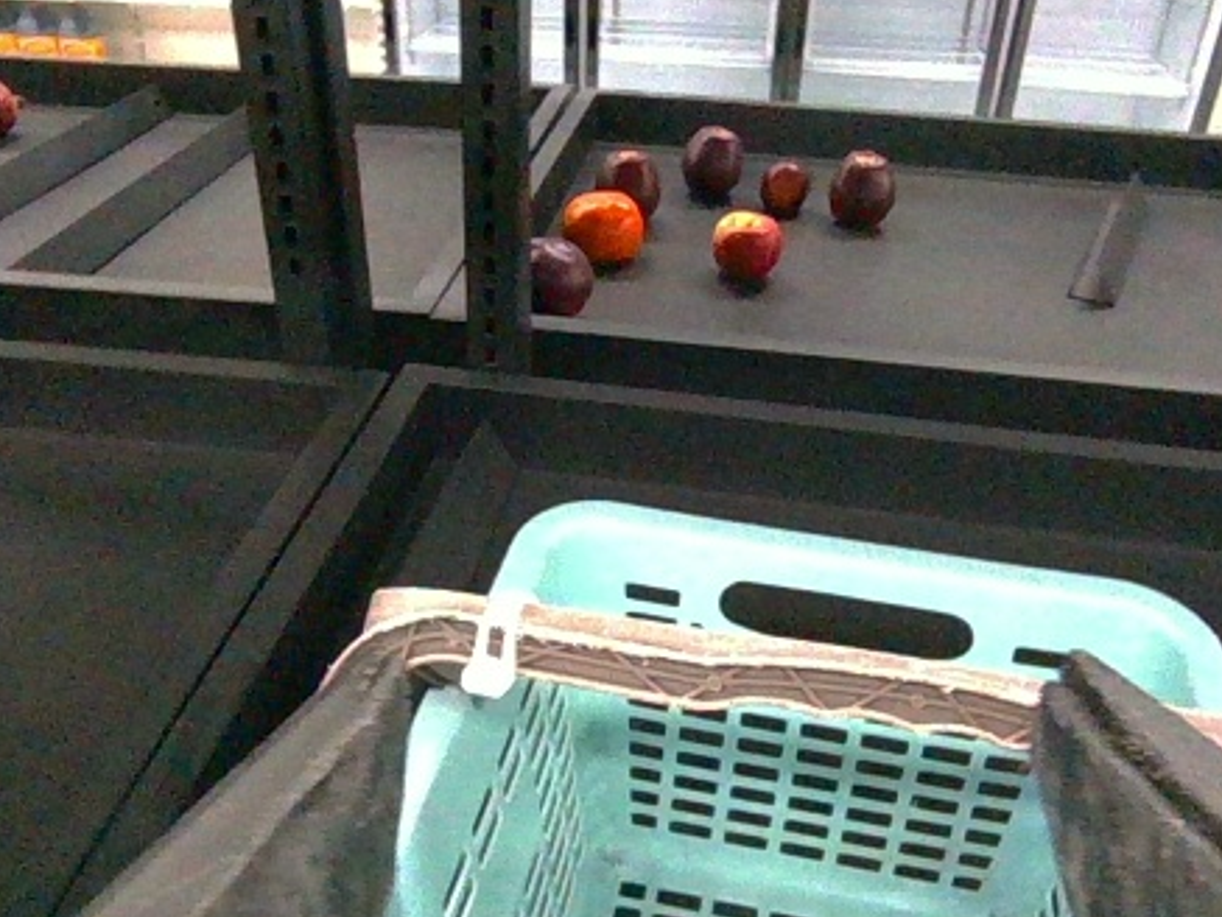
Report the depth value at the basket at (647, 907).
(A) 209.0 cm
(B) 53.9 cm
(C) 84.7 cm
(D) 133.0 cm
(B) 53.9 cm
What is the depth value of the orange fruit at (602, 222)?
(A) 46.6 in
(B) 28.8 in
(A) 46.6 in
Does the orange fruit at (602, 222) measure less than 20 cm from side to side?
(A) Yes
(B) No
(A) Yes
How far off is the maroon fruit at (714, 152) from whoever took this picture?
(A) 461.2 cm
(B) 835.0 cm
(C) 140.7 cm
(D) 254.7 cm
(C) 140.7 cm
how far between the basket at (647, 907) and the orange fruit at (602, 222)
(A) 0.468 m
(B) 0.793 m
(B) 0.793 m
